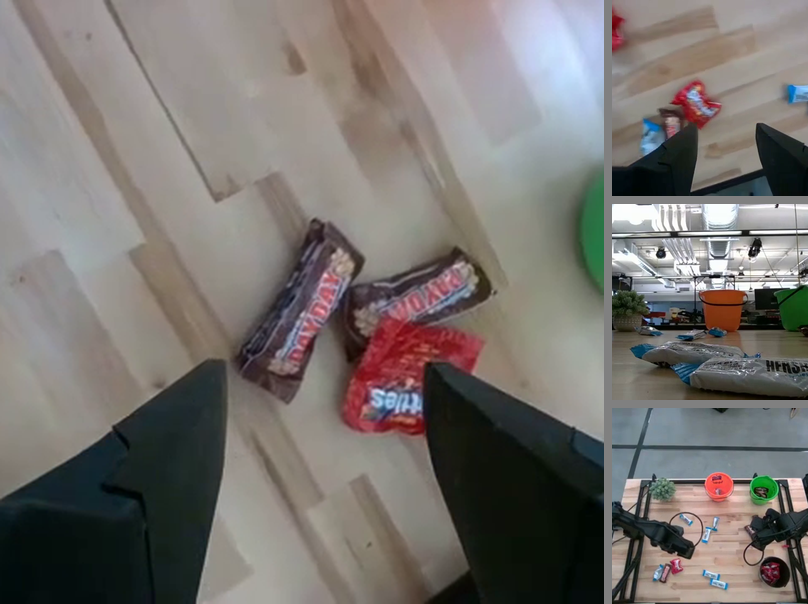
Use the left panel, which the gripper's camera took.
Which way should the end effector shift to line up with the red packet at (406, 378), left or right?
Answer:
Right
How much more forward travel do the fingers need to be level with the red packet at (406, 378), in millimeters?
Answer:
193 millimeters
